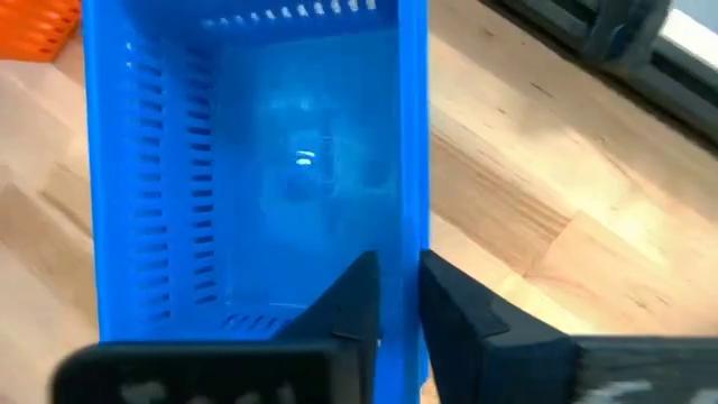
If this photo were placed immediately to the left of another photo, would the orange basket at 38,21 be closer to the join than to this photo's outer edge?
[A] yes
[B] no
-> B
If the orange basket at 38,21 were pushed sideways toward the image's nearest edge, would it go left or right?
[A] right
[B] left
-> B
